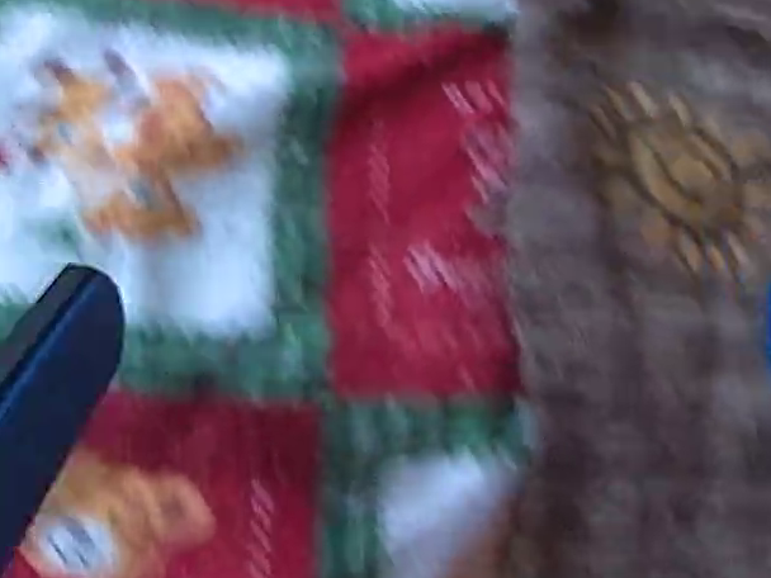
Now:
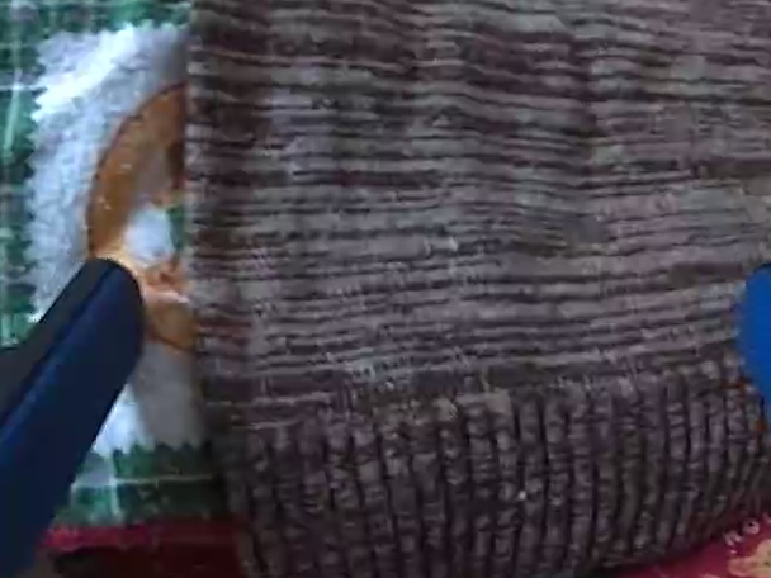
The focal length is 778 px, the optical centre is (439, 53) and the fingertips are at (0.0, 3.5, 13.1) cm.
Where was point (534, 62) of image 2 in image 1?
out of view
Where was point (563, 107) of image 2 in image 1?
out of view
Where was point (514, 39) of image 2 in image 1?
out of view
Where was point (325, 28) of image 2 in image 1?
[639, 450]
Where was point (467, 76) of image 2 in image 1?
[746, 478]
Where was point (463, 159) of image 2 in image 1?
[738, 551]
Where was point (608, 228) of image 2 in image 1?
out of view
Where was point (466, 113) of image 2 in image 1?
[742, 510]
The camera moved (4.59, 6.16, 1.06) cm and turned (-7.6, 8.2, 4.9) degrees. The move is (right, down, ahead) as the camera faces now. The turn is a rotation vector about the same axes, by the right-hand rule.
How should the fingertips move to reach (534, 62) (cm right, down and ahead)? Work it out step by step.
In image 1: out of view, so can't triangulate
Estimated depth ~ 15.2 cm
Right of the camera = (x - centre x) * depth / focal length = (534 - 439) * 15.2 / 778 = 1.9 cm
Down from the camera = (y - centre y) * depth / focal length = (62 - 53) * 15.2 / 778 = 0.2 cm
From the fingertips = (right, down, depth) - fingertips = (1.9, 0.2, 15.2) - (0.0, 3.5, 13.1) = (1.9, -3.3, 2.1) cm
Between the fingers? no
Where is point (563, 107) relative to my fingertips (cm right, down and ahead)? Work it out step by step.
In image 1: out of view, so can't triangulate
Estimated depth ~ 15.0 cm
Right of the camera = (x - centre x) * depth / focal length = (563 - 439) * 15.0 / 778 = 2.4 cm
Down from the camera = (y - centre y) * depth / focal length = (107 - 53) * 15.0 / 778 = 1.0 cm
From the fingertips = (right, down, depth) - fingertips = (2.4, 1.0, 15.0) - (0.0, 3.5, 13.1) = (2.4, -2.5, 1.9) cm
Between the fingers? no
